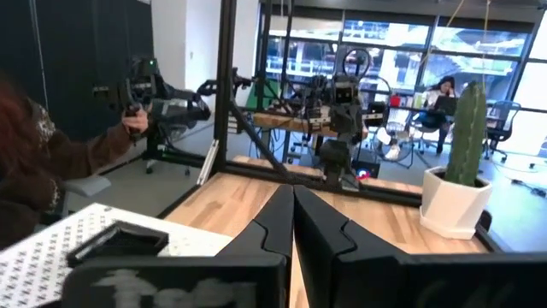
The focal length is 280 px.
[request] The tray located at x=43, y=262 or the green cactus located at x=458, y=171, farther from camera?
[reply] the green cactus
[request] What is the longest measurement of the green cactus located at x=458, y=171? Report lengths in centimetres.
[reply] 23.7 centimetres
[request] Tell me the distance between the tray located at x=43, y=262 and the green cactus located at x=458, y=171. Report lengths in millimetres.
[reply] 774 millimetres
